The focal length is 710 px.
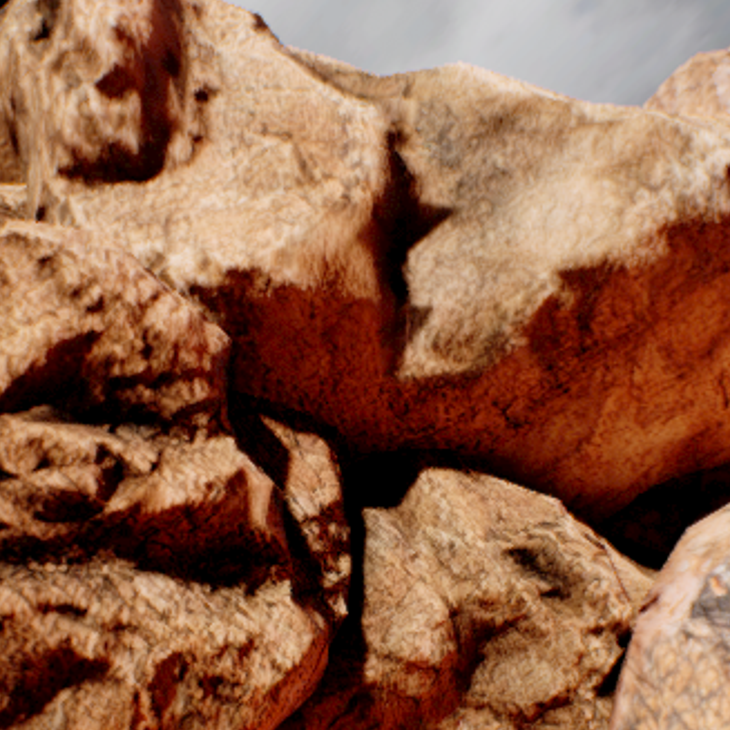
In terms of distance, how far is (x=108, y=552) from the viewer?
6880 mm

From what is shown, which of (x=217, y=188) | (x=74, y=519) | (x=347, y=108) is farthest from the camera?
(x=347, y=108)

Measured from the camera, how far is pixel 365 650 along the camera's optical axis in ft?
28.9

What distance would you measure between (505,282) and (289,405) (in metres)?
3.01

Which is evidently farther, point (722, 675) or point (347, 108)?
point (347, 108)

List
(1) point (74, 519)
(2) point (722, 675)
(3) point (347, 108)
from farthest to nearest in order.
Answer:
(3) point (347, 108) > (2) point (722, 675) > (1) point (74, 519)

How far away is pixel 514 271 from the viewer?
8.78 m

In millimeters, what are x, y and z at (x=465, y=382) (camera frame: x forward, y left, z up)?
(9273, -1269, -282)

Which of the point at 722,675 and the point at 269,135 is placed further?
the point at 269,135

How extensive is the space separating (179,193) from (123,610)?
15.7 feet

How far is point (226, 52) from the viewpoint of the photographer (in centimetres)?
993

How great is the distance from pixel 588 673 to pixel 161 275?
713cm

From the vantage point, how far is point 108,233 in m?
7.57

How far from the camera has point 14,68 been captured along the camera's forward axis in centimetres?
988

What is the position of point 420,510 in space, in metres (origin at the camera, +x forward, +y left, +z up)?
(9.55, -0.75, -2.00)

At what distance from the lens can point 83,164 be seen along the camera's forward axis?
8.61 meters

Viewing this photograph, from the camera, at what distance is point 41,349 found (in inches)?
269

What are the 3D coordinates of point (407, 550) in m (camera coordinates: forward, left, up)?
(9.27, -0.56, -2.49)

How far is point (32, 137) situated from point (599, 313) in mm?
7201

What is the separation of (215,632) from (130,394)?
2.61m

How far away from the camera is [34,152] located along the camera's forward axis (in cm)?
921

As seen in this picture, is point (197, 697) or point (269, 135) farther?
point (269, 135)

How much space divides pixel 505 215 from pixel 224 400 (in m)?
3.99
